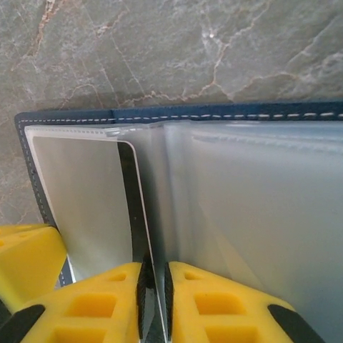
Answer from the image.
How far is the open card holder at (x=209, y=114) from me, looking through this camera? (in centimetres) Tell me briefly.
Depth: 7.3 centimeters.
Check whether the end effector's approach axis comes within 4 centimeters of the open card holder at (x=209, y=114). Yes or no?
no
